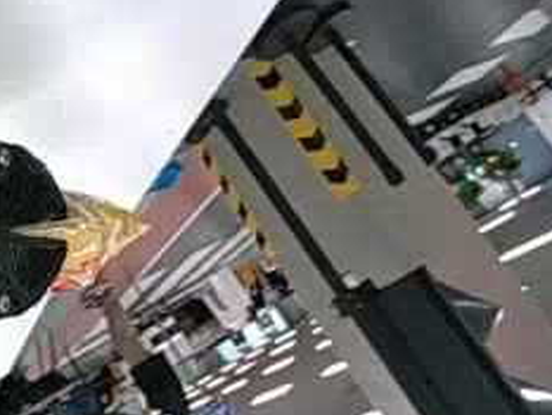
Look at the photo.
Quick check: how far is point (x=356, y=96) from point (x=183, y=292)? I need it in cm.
About 758 cm

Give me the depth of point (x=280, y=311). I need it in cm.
About 1392 cm

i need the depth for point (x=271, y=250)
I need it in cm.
About 283 cm

